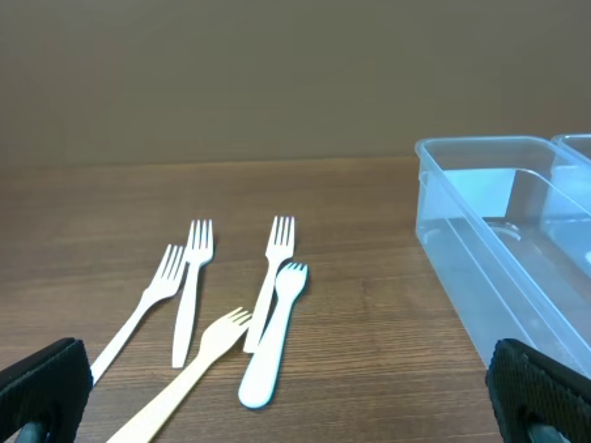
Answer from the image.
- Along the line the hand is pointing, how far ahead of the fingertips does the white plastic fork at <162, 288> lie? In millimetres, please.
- 237 mm in the pointing direction.
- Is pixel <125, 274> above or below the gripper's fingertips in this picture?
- Pixel <125, 274> appears above the gripper's fingertips in the picture.
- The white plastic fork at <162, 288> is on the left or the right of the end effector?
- Should be left.
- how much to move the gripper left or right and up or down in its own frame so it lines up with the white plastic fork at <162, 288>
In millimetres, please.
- Move the gripper 116 mm left and 157 mm down.
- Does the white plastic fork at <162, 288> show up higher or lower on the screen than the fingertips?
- In the picture, the white plastic fork at <162, 288> appears higher than the fingertips.
